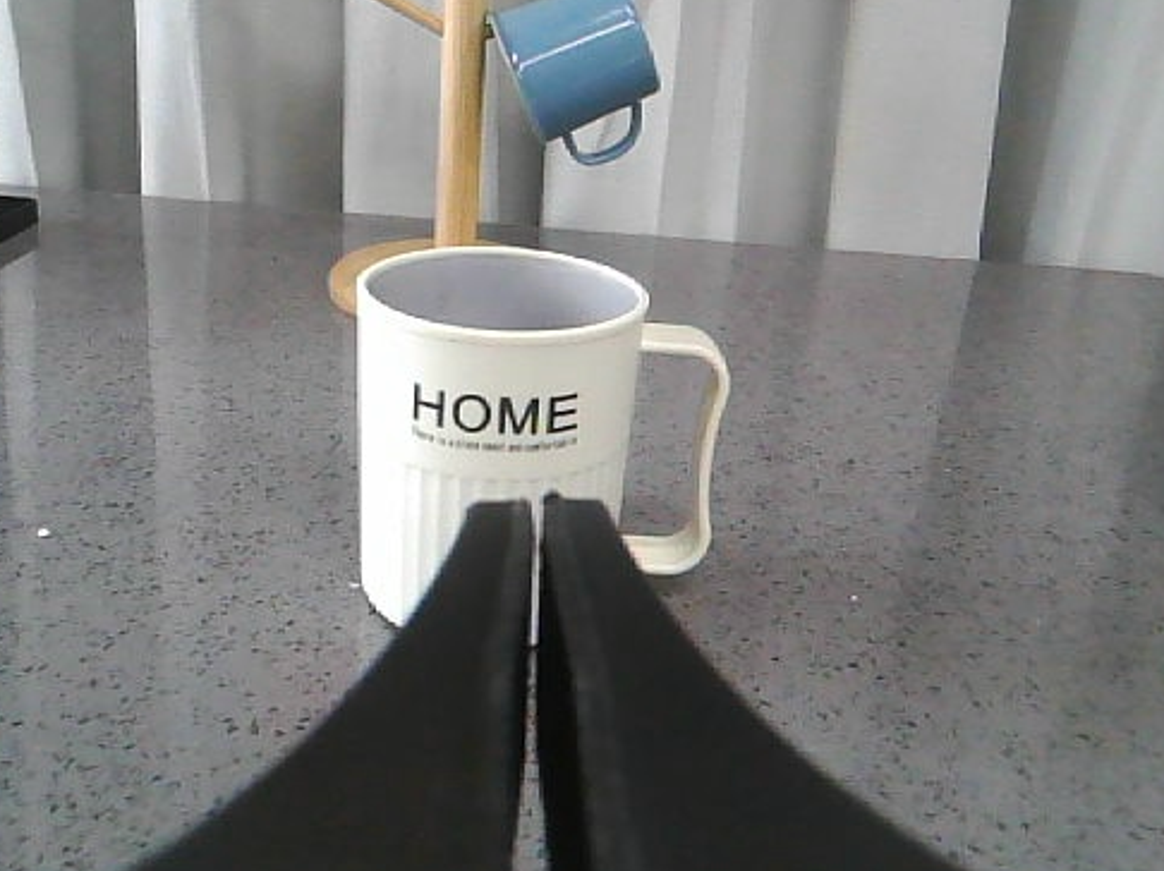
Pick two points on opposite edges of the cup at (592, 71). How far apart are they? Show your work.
Real size ≈ 6.8 cm
Edge pixels: (521, 99), (650, 49)
Size in the image = √((650 - 521)² + (99 - 49)²) = 138 px
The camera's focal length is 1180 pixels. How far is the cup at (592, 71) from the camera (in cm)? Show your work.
Distance from the camera = focal length · real size / size in the image = 1180 · 6.8 / 138 = 58.1 cm
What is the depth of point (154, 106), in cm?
77.2
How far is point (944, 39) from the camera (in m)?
0.708
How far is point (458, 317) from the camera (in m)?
0.375
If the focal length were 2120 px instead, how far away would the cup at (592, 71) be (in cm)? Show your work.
Distance from the camera = focal length · real size / size in the image = 2120 · 6.8 / 138 = 104.5 cm
